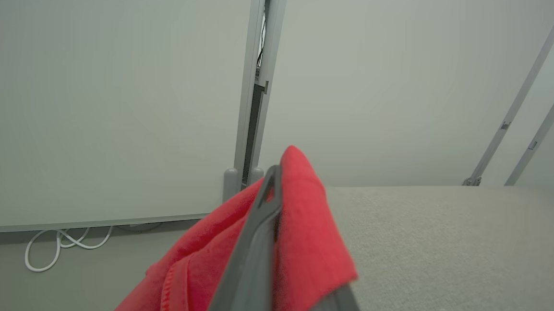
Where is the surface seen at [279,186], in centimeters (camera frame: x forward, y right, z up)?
(8.1, 0.1, -1.1)

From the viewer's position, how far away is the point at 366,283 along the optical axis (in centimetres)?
25.4

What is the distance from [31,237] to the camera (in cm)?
64.3

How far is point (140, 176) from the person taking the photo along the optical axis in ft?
2.041

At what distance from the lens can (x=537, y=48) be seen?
837mm

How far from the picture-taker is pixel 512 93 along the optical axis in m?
0.914

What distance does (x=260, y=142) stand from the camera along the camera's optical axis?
2.252 feet

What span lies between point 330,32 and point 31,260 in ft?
3.176

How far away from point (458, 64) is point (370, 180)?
0.501 meters

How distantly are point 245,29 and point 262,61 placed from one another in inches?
3.19

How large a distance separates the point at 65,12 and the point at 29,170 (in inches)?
14.30

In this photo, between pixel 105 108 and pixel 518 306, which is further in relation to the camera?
pixel 105 108

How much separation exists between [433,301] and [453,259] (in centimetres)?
9.3

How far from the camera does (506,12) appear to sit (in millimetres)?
717

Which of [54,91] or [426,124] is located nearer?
[54,91]

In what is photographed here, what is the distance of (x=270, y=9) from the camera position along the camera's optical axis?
1.773 feet

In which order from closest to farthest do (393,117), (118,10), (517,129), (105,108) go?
(118,10) → (105,108) → (393,117) → (517,129)

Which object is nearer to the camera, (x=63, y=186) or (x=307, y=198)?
(x=307, y=198)

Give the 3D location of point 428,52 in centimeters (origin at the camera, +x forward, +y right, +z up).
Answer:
(70.6, 47.1, 32.2)

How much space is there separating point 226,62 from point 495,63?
96.8cm

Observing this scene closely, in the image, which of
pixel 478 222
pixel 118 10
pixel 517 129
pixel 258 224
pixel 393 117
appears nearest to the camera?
pixel 258 224

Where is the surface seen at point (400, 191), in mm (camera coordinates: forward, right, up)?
(468, 253, -74)

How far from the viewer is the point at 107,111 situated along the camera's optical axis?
1.748ft
